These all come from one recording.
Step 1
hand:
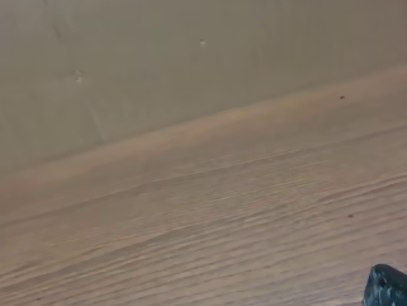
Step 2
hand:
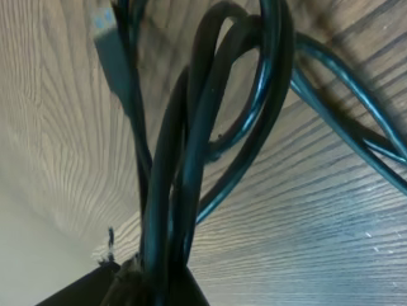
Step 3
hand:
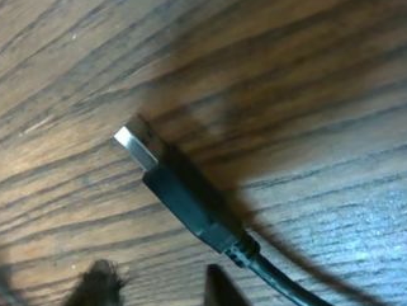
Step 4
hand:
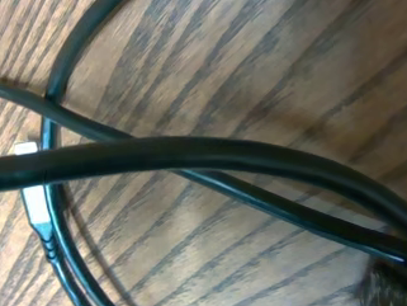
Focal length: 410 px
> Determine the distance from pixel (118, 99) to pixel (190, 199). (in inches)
1.3
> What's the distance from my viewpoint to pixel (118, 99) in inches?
4.3
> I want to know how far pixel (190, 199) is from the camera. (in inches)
4.5
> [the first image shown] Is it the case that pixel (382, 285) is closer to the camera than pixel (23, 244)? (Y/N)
Y
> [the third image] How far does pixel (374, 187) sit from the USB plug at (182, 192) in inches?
1.8
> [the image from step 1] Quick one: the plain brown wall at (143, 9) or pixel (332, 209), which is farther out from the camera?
plain brown wall at (143, 9)
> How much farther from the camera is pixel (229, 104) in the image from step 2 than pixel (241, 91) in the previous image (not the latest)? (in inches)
3.5
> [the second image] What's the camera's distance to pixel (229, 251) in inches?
12.8
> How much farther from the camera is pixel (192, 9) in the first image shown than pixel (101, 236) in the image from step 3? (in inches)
16.8
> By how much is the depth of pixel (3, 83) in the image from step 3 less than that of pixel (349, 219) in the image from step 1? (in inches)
9.8
